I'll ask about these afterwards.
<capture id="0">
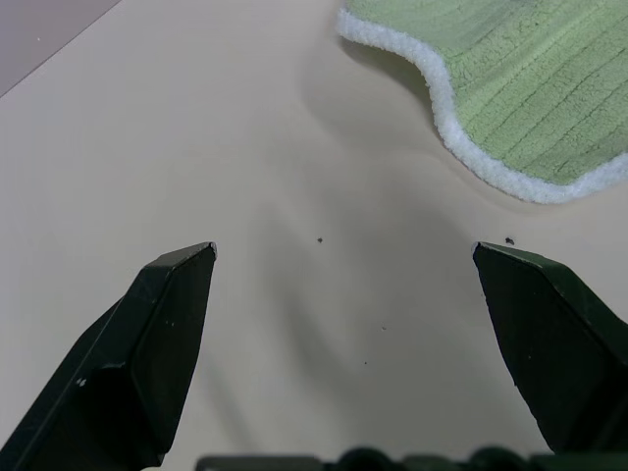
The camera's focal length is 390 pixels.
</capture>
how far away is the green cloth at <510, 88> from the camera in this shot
about 0.176 meters

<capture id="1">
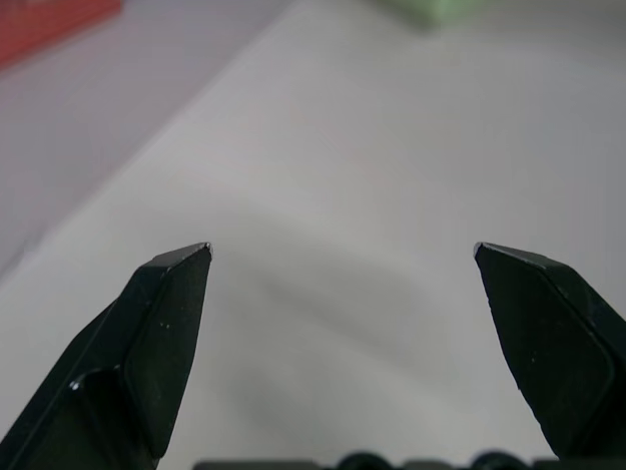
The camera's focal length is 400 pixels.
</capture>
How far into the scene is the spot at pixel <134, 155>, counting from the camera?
about 0.302 meters

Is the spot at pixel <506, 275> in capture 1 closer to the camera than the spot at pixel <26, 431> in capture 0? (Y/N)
N

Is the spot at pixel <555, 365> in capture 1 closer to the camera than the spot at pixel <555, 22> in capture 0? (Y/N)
Y

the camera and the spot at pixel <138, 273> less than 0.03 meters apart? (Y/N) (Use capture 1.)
N

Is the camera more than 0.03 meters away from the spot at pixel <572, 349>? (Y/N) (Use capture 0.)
Y

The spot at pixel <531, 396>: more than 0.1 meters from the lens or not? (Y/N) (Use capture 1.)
N

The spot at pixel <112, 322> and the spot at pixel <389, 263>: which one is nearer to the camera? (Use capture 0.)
the spot at pixel <112, 322>

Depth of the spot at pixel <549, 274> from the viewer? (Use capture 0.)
about 0.073 meters

